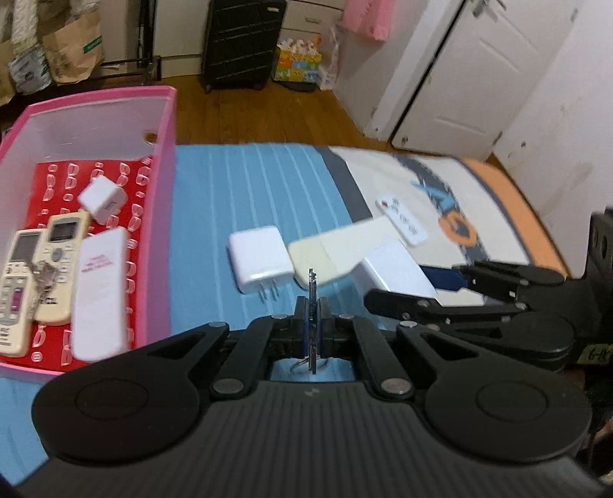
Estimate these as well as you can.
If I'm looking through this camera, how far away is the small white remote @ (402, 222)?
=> approx. 15 inches
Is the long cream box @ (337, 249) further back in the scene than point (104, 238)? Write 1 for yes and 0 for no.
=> 1
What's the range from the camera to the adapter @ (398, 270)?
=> approx. 8 inches
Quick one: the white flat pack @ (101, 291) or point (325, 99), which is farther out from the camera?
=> point (325, 99)
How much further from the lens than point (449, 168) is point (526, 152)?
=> approx. 32 inches
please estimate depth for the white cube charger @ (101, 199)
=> approx. 9 inches
